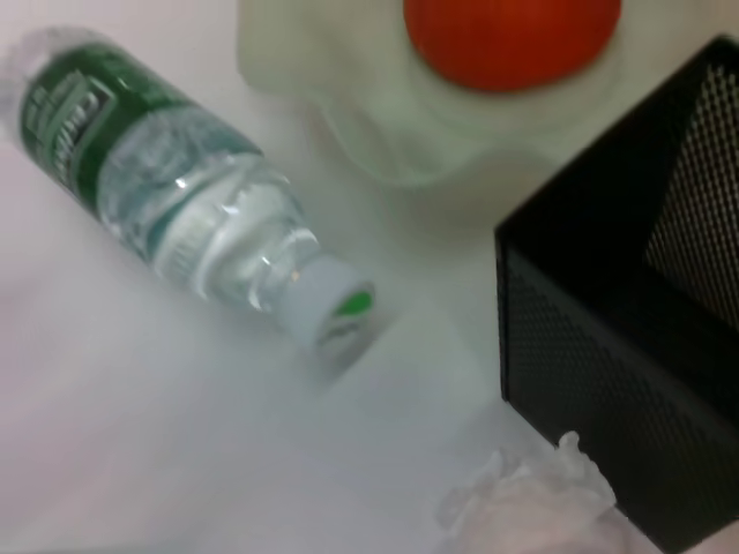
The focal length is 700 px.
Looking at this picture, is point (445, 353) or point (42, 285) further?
point (42, 285)

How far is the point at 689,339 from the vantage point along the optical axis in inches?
9.32

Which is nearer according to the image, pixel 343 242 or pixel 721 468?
pixel 721 468

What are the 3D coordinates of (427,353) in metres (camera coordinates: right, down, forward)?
(0.019, 0.028, 0.255)

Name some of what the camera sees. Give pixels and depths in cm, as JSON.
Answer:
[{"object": "pen holder", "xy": [624, 347], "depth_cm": 13.8}, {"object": "fruit plate", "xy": [348, 128], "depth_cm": 26.4}]

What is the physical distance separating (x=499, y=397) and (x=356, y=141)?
10.7 centimetres

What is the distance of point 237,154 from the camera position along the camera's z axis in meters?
0.251

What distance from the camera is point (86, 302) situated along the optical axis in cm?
28.9

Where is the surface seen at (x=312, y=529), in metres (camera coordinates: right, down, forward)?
(-0.021, 0.083, 0.233)

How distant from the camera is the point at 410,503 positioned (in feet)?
0.762

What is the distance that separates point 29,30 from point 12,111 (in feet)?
0.392

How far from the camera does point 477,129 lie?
0.293 meters

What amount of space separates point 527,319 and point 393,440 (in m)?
0.092

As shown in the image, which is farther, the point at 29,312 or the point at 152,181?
the point at 29,312

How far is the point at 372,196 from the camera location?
290 mm

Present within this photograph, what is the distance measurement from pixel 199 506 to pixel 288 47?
7.06 inches

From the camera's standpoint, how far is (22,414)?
27.0 centimetres

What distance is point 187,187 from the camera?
244mm
